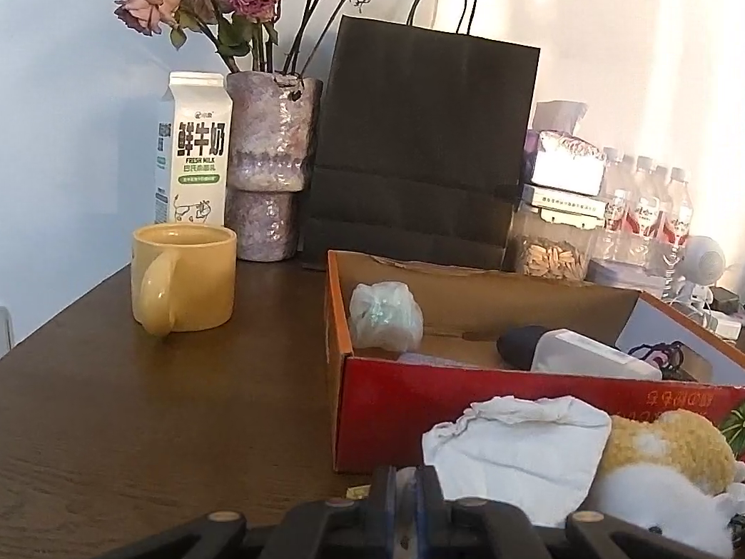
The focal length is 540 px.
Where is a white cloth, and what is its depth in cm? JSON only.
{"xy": [530, 455], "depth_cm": 23.5}
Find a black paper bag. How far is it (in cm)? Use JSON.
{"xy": [423, 120], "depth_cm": 61.2}
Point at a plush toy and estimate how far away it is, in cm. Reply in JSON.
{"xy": [669, 475], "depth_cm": 22.8}
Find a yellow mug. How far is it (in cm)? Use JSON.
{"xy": [181, 265], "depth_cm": 40.1}
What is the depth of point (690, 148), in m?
0.746
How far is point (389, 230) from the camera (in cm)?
65.9
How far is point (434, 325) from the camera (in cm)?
50.5
